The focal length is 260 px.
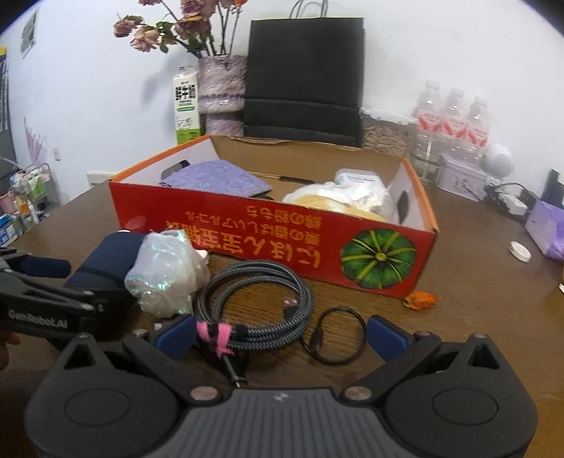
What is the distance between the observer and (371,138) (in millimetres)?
476

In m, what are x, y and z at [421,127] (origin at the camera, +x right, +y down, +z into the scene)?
(0.293, -0.270, 0.451)

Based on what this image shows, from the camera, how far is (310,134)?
0.510 meters

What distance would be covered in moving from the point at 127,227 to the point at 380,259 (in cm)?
27.1

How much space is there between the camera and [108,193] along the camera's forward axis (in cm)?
39.4

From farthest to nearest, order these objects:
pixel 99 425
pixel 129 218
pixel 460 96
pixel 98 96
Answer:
pixel 98 96, pixel 460 96, pixel 129 218, pixel 99 425

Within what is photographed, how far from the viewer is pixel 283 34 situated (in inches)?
15.92

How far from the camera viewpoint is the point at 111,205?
0.355 meters

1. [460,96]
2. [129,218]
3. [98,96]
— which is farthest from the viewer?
[98,96]

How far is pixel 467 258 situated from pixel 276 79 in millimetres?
491

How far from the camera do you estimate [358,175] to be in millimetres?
328

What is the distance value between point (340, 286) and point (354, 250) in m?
0.041

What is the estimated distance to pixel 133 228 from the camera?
267 millimetres

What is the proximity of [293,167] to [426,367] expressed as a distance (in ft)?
1.246

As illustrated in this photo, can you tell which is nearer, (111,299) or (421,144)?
(111,299)

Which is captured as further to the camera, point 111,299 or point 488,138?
point 488,138

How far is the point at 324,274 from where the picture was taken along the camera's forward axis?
0.724 feet

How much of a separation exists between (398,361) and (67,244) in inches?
14.94

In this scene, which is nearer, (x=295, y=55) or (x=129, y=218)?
(x=129, y=218)

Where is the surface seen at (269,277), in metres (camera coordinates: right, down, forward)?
(-0.011, 0.019, 0.222)

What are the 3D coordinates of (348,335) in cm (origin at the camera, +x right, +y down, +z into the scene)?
(4.9, 5.9, 18.3)

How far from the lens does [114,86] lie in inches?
27.70

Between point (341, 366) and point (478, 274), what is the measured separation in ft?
0.682
